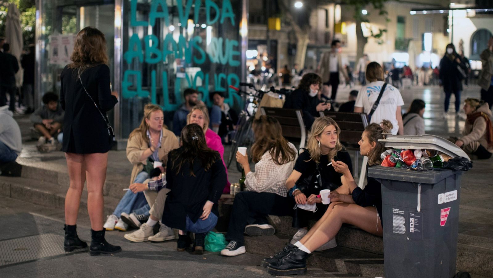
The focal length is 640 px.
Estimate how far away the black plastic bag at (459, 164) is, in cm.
441.8
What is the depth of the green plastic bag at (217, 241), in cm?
603.1
